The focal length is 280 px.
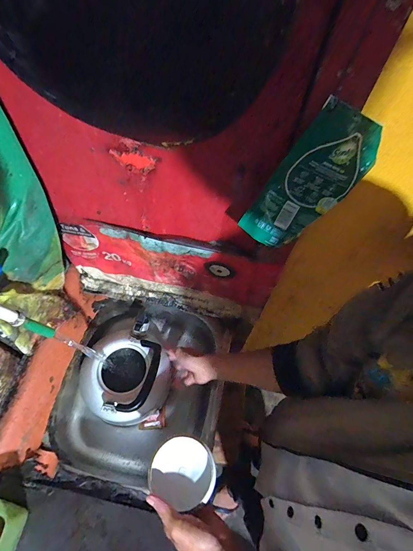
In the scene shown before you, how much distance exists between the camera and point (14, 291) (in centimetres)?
53.0

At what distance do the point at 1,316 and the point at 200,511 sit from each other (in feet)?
1.417

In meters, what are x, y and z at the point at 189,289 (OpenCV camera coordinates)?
(-0.043, 0.035, 0.722)

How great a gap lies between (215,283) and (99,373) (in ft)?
1.095

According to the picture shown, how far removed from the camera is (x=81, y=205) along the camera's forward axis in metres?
0.538

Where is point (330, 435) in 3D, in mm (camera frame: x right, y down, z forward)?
(144, 185, 328)

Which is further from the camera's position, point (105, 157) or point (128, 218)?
point (128, 218)

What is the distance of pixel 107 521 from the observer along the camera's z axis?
0.529 meters

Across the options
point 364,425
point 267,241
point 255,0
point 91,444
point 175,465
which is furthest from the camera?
point 91,444

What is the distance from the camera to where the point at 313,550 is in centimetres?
33.4

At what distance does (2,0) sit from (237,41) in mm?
164

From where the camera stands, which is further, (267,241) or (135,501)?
(135,501)

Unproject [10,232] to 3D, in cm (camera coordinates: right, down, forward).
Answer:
(-33.0, -7.2, 47.8)

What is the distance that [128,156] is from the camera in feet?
1.355

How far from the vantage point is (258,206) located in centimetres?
38.2

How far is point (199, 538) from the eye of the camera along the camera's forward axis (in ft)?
1.330

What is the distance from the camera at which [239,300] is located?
0.684m

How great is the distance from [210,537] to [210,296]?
1.472 ft

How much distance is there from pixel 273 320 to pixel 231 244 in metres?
0.400

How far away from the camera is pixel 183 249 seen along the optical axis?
0.561m

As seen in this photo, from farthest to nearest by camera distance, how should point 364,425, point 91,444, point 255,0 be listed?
point 91,444
point 364,425
point 255,0

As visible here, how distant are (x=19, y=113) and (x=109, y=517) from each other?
2.293ft

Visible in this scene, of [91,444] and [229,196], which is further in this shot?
[91,444]
